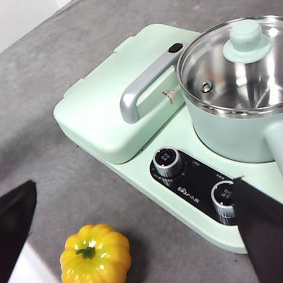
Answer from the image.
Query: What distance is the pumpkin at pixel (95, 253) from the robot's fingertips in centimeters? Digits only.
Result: 27.2
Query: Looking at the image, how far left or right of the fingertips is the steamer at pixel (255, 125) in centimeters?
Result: 12.0 right
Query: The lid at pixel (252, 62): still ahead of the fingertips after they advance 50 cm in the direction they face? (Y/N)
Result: N
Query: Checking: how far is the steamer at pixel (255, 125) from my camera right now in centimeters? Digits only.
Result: 31.4
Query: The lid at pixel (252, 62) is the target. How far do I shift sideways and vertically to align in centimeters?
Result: 12.4 right / 0.1 up
